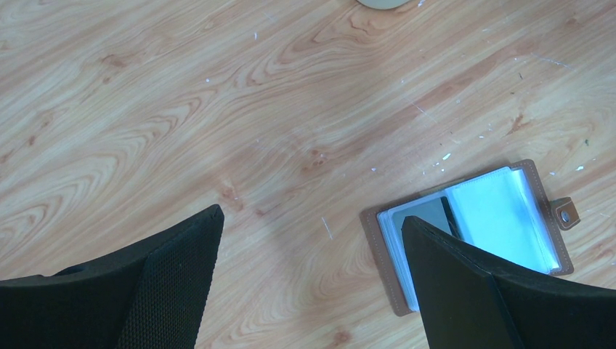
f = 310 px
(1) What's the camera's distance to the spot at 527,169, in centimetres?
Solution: approx. 27.2 centimetres
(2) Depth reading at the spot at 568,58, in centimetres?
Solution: approx. 29.7 centimetres
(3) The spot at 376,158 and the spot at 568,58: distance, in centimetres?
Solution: approx. 20.8 centimetres
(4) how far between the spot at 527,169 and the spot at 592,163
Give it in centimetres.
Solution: approx. 8.0 centimetres
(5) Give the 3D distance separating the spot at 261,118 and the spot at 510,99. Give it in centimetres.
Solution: approx. 24.0 centimetres
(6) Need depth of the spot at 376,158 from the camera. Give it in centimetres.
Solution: approx. 30.1 centimetres
